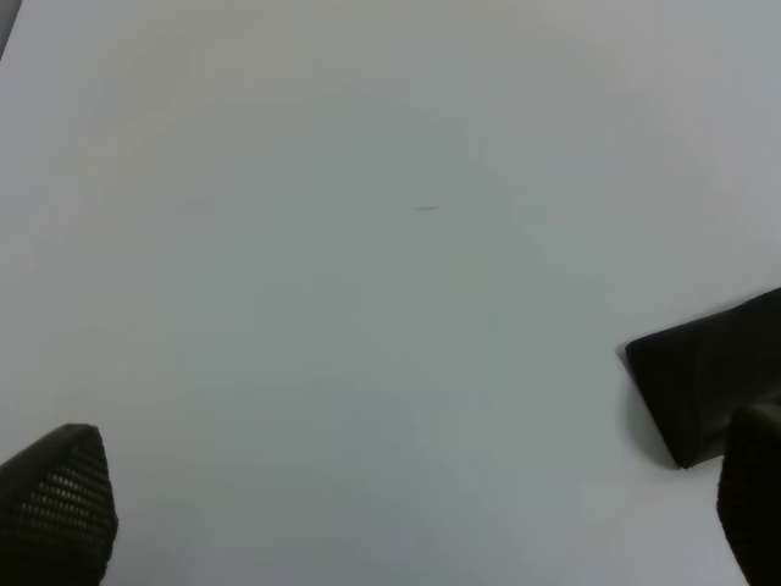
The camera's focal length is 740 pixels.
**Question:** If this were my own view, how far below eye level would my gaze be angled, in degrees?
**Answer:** 57

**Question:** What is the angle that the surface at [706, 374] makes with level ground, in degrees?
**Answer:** 13

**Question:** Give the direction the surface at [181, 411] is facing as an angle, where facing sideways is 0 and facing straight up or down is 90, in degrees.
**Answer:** 90

